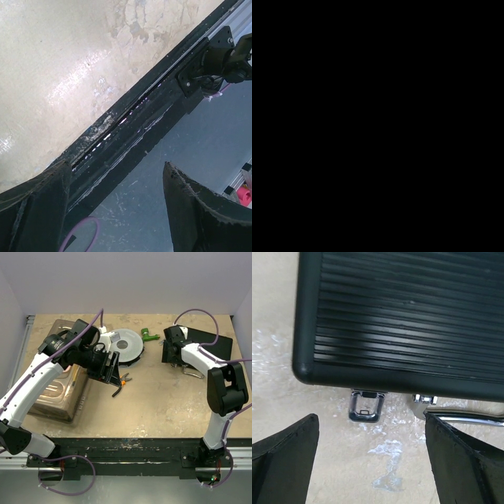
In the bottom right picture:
Work out how far the surface at (294, 281) is from the chrome handle located at (484, 419). Use cm. Round it. Write numbers in words.
Twenty-one centimetres.

Which is the more faraway one, the chrome handle located at (484, 419) or the surface at (341, 286)?
The chrome handle located at (484, 419).

Which one is deeper in the image, the surface at (447, 470) or the surface at (400, 282)?
The surface at (400, 282).

Could you estimate how far the surface at (294, 281) is from the camera (cm)? Round it. Write numbers in words.
Eighteen centimetres.

Which one's nearer, the surface at (498, 290) or the surface at (291, 293)?
The surface at (498, 290).

What is the depth value of the surface at (453, 484) (cm)? Round it. Write numbers in words.
Nine centimetres.

Using depth, how far is the surface at (453, 484) from the surface at (341, 286) (cm)? Round it. Write numbers in words.
Eleven centimetres.

